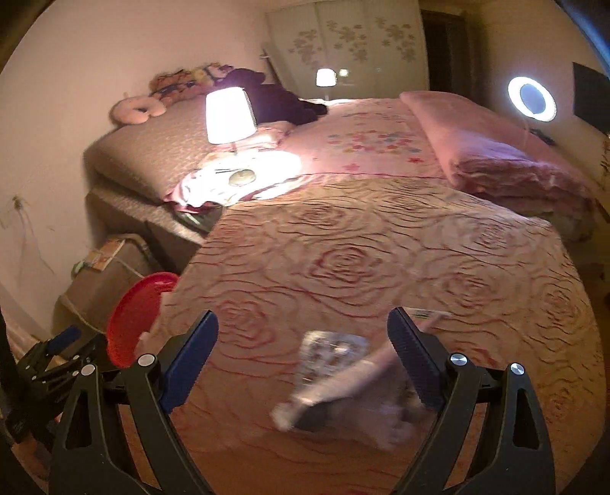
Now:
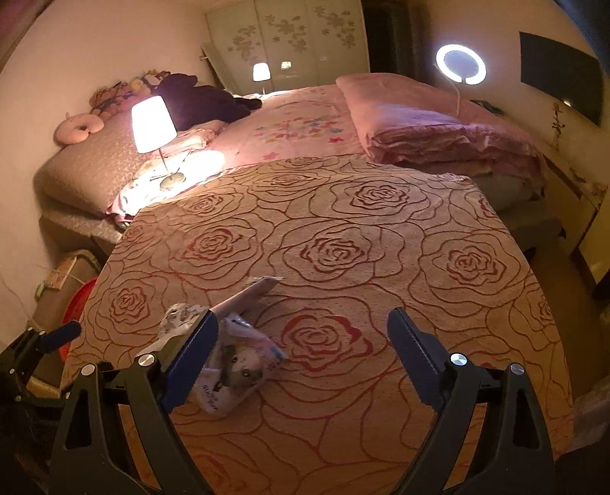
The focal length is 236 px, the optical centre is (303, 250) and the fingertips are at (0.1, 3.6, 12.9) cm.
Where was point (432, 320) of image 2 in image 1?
[538, 353]
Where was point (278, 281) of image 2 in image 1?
[446, 317]
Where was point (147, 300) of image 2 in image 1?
[268, 321]
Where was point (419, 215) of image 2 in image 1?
[524, 259]
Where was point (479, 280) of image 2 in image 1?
[564, 321]
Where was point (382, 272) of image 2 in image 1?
[507, 310]
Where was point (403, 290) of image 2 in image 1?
[520, 326]
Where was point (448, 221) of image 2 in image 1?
[543, 266]
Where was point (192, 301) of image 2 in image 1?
[338, 329]
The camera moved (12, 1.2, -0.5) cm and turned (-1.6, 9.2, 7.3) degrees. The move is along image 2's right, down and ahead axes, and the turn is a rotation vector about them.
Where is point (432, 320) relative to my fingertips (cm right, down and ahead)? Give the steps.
Same point in image 1: (538, 353)
Lens distortion: too large to triangulate
Estimated depth ≈ 17.4 cm
Right of the camera ≈ 11.1 cm
Down from the camera ≈ 6.0 cm
Offset = (right, down, depth) − fingertips = (11.1, 6.0, 17.4) − (0.1, 3.6, 12.9) = (11.0, 2.4, 4.5) cm
Would closing now pinch that exact spot? no
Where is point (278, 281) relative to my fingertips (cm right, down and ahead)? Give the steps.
Same point in image 1: (446, 317)
Lens distortion: too large to triangulate
Estimated depth ≈ 19.2 cm
Right of the camera = (x − centre x) × depth / focal length = (278 − 303) × 19.2 / 236 = -2.0 cm
Down from the camera = (y − centre y) × depth / focal length = (281 − 250) × 19.2 / 236 = 2.5 cm
Offset = (right, down, depth) − fingertips = (-2.0, 2.5, 19.2) − (0.1, 3.6, 12.9) = (-2.1, -1.1, 6.3) cm
Would closing now pinch that exact spot? no
